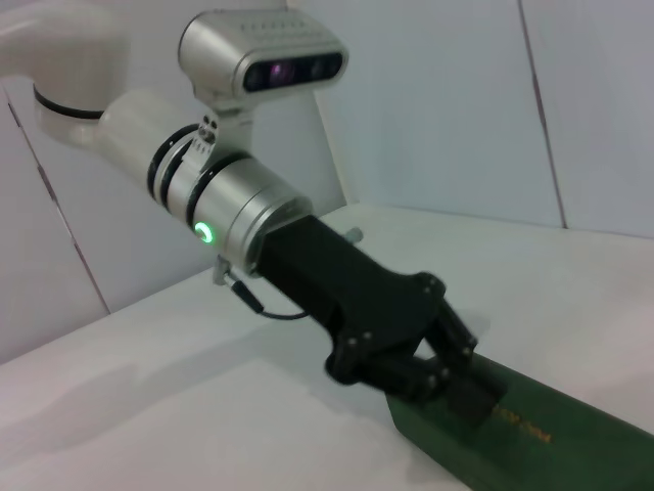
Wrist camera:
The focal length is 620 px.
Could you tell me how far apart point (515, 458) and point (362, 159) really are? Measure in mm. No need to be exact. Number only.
650
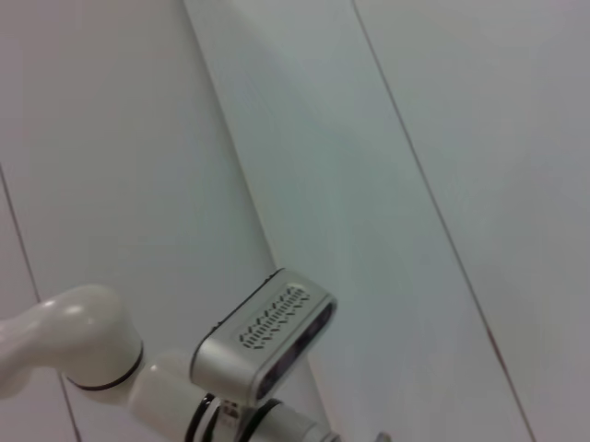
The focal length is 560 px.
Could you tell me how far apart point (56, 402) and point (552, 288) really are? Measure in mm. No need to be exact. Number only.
674
